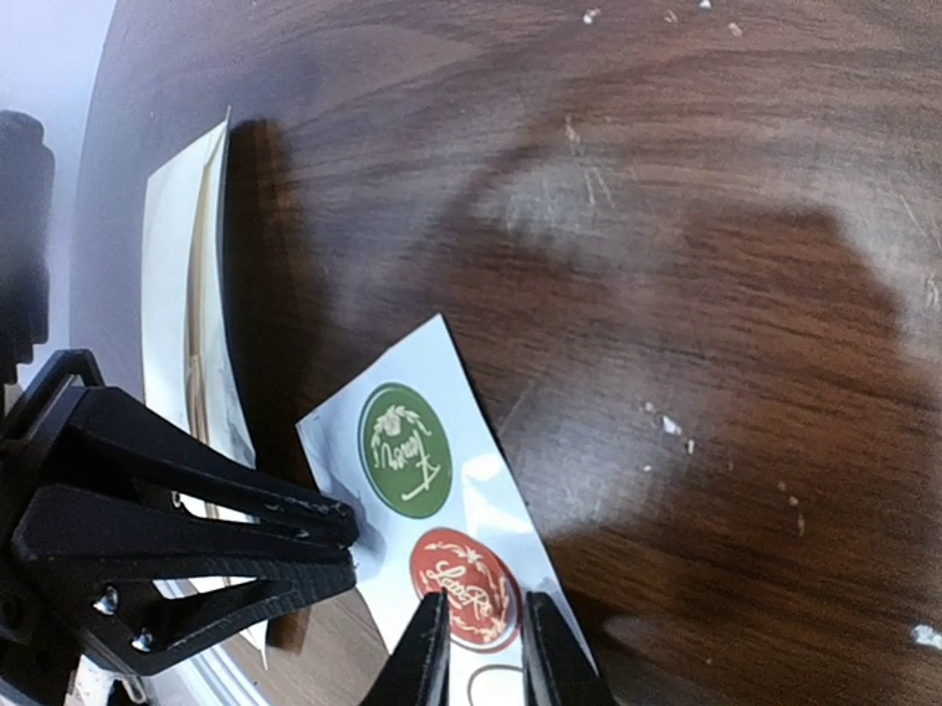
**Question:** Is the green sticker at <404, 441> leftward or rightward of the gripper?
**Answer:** Left

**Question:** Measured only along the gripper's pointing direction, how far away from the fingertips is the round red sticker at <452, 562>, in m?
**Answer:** 0.016 m

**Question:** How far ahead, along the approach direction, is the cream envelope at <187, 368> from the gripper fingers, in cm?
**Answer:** 10.3 cm

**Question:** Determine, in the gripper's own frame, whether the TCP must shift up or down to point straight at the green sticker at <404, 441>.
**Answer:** Up

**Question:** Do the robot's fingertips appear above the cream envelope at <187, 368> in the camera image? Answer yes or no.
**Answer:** No

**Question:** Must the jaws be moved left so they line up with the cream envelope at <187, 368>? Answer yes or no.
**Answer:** Yes

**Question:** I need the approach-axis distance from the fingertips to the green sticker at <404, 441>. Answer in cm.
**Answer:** 3.3 cm

